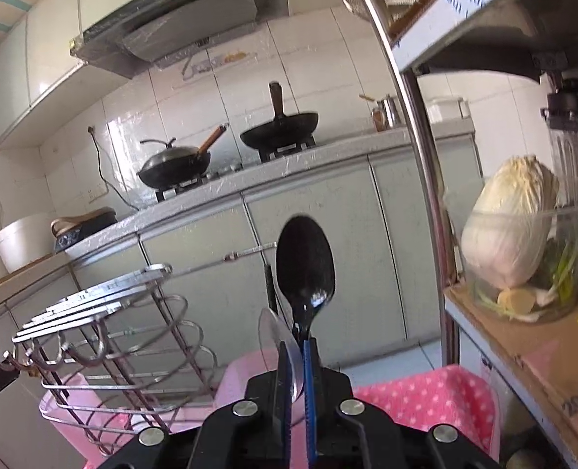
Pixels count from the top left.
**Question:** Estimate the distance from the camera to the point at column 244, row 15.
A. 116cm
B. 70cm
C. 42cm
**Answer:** A

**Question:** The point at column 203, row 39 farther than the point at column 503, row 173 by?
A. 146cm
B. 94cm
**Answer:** B

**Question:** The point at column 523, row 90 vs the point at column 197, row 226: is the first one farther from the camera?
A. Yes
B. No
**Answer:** B

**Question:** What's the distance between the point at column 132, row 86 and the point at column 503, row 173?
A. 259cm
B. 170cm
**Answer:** B

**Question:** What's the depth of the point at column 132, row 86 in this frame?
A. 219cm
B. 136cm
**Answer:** B

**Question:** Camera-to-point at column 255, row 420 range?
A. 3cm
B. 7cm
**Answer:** B

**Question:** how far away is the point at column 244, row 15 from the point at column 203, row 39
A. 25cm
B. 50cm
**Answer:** A

